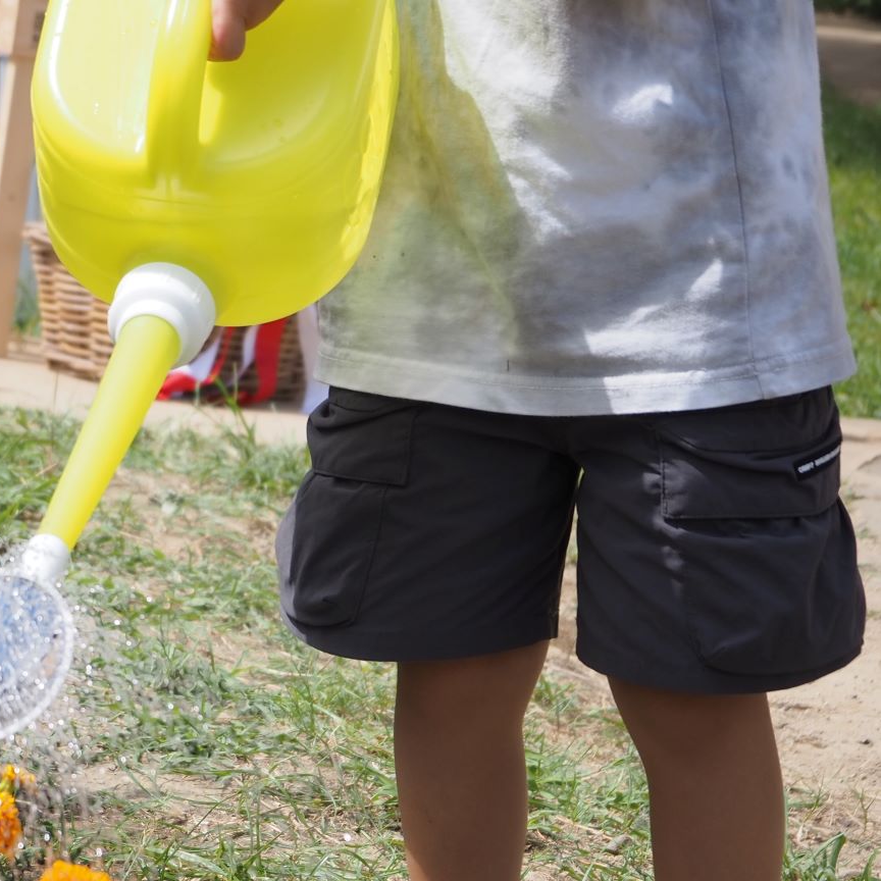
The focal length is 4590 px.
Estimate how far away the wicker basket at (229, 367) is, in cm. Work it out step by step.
Opposite edges: (33, 288), (306, 390)
Actual size ≈ 37.5 cm
Size in the image = √((306 − 33)² + (390 − 288)²) = 291 px
Distance from the camera = focal length × actual size / size in the image = 4590 × 37.5 / 291 = 591.5 cm
